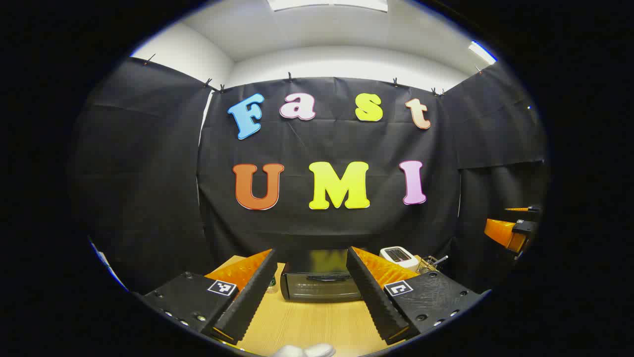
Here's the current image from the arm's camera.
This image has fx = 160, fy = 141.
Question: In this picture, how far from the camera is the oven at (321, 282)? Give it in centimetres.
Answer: 39.6

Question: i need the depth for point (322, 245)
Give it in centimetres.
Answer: 81.9

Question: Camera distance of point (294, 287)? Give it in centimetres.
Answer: 39.1

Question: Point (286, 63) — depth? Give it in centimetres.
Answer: 103.1

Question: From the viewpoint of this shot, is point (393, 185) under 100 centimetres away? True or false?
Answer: true

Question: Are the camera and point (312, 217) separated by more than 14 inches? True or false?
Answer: true

